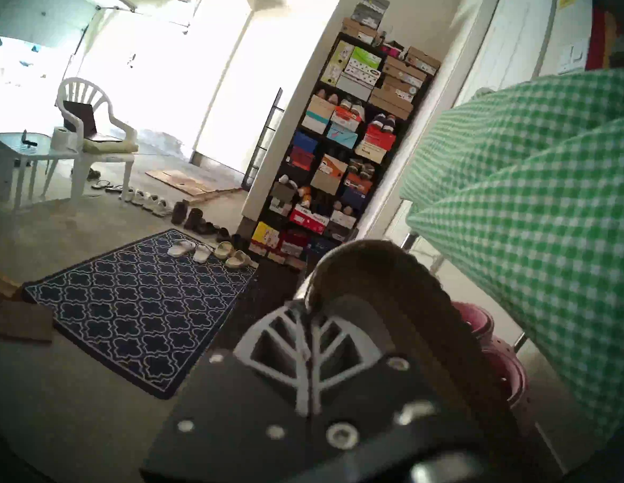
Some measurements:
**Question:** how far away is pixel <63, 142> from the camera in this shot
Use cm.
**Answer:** 111.3 centimeters

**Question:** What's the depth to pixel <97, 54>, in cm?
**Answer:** 376.0 centimeters

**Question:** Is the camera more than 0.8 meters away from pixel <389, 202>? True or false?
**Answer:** true

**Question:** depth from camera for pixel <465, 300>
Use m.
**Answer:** 0.590 meters

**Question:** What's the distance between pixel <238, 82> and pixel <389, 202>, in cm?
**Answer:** 399.4 centimeters

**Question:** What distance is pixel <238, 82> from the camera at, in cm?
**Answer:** 415.5 centimeters

